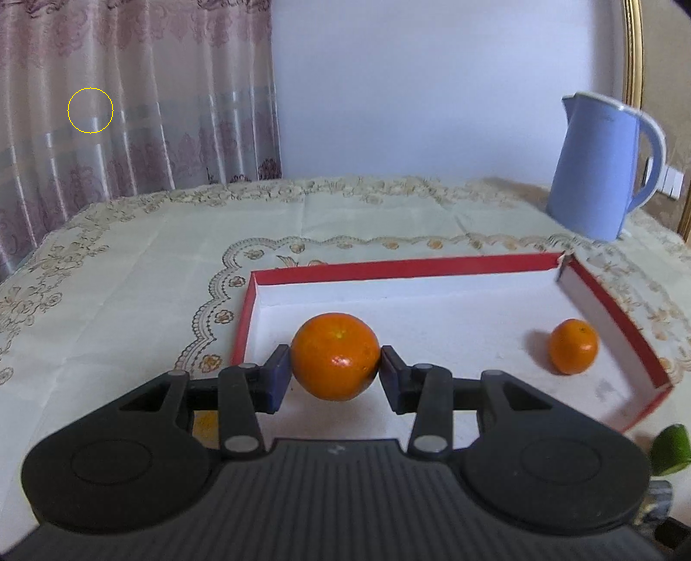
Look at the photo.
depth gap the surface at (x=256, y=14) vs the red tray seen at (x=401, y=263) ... 604mm
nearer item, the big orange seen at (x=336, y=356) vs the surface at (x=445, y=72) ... the big orange seen at (x=336, y=356)
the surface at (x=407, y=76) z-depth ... 880mm
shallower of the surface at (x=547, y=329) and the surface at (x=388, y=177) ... the surface at (x=547, y=329)
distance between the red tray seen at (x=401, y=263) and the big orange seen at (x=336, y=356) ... 146mm
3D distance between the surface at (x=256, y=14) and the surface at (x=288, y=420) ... 1270mm
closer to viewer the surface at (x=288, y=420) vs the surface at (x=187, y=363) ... the surface at (x=288, y=420)
